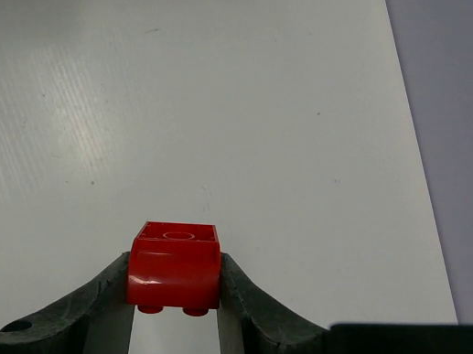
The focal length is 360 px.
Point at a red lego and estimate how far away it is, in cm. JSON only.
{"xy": [176, 258], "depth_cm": 12.6}
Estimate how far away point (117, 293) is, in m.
0.11
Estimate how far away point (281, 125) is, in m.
0.40
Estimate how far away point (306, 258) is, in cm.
41.0
